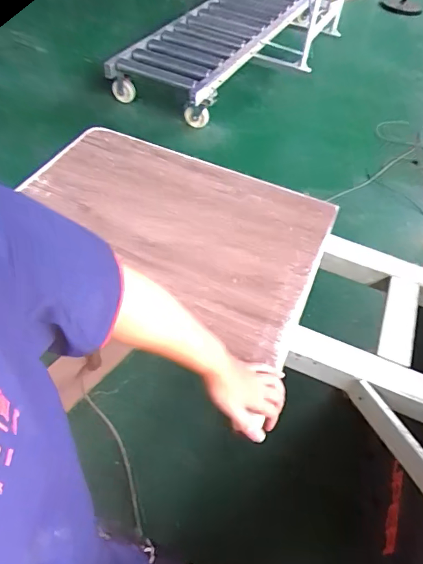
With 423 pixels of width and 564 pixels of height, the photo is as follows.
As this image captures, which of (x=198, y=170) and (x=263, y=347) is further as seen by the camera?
(x=198, y=170)

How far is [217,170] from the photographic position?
43.21 inches

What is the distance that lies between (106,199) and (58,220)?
629 mm

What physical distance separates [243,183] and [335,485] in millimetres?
1008

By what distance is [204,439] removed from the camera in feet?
5.15

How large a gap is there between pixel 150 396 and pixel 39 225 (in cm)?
134.0

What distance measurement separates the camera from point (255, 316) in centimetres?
82.3

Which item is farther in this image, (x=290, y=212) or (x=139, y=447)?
(x=139, y=447)

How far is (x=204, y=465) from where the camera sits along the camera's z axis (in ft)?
5.01

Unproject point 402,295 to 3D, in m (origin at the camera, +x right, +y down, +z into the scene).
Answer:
(0.414, 0.029, 0.962)

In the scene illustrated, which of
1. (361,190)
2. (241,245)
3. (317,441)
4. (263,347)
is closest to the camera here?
(263,347)

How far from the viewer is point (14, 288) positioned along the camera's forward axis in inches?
14.11

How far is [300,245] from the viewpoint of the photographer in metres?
0.96

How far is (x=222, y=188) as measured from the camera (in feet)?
3.52

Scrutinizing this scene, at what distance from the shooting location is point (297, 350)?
2.671 ft

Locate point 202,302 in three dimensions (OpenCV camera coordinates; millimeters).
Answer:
(-18, 38, 830)

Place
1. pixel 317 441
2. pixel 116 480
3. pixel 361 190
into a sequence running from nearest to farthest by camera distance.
pixel 116 480 < pixel 317 441 < pixel 361 190

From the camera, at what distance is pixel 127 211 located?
0.98m

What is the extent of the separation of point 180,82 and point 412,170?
4.886 ft

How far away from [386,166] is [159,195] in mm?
2037

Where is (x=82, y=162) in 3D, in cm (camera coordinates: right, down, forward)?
(-30.7, -28.6, 105.9)

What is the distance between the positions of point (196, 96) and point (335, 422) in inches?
82.47

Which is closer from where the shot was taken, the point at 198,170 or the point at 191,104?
the point at 198,170
